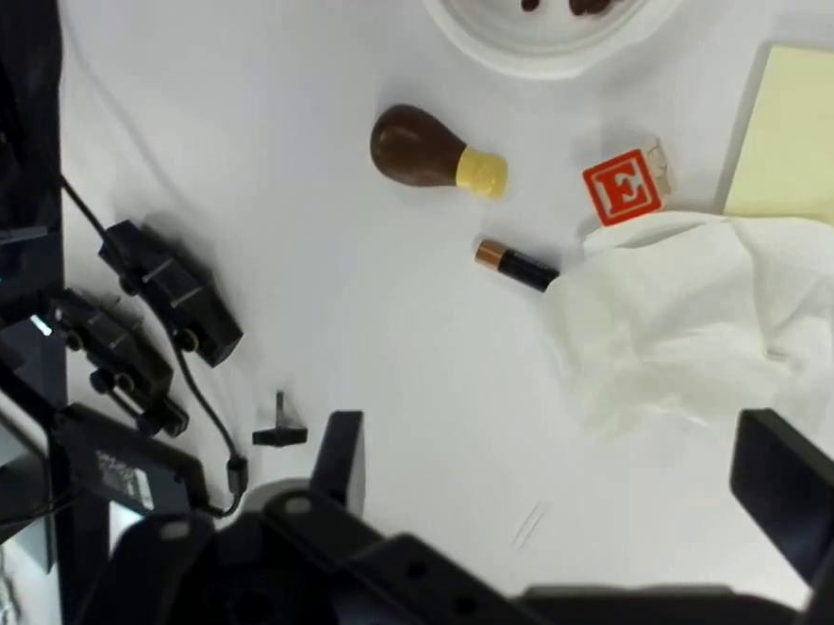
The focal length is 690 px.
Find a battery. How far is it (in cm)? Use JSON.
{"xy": [517, 264], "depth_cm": 39.3}
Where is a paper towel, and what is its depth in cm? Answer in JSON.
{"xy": [701, 325], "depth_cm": 35.1}
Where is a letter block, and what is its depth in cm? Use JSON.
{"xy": [624, 188], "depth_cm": 32.1}
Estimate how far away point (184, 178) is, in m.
0.514
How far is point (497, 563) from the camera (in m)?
0.536
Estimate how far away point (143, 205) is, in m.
0.552
